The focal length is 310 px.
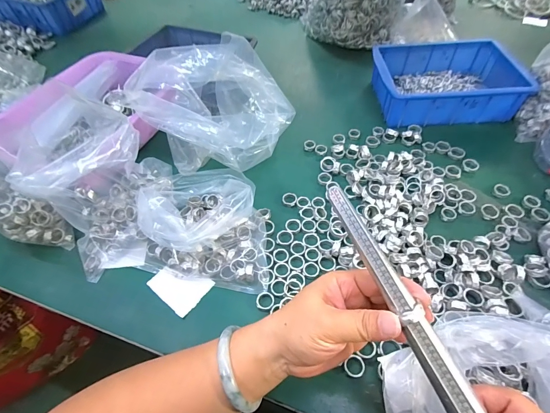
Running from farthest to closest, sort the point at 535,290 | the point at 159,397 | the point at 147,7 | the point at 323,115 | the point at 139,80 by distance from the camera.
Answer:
the point at 147,7 → the point at 323,115 → the point at 139,80 → the point at 535,290 → the point at 159,397

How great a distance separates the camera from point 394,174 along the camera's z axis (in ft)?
1.565

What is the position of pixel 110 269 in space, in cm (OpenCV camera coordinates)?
(-22.1, 8.4, 41.5)

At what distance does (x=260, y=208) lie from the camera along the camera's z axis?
456mm

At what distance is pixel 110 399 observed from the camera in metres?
0.247

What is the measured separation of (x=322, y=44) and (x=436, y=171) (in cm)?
45.3

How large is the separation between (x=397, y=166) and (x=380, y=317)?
323 millimetres

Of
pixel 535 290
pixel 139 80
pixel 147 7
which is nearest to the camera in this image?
pixel 535 290

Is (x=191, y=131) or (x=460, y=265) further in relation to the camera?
(x=191, y=131)

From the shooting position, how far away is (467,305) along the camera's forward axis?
0.350 metres

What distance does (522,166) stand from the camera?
49.4 cm

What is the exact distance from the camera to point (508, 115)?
1.781 feet

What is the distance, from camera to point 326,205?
456 millimetres

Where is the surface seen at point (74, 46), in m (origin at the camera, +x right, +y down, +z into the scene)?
(-0.529, -0.421, 0.813)

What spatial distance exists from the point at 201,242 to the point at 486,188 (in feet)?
1.413

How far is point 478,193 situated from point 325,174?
23.1cm

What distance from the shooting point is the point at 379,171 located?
48.3 centimetres

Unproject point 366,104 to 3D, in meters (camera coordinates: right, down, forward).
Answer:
(0.181, -0.200, 0.607)

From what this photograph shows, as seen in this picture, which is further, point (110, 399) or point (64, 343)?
point (64, 343)

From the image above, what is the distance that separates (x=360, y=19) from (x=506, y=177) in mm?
436

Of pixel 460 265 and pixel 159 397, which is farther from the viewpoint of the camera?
pixel 460 265

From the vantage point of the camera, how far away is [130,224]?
16.77 inches

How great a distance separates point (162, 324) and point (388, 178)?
0.369 metres
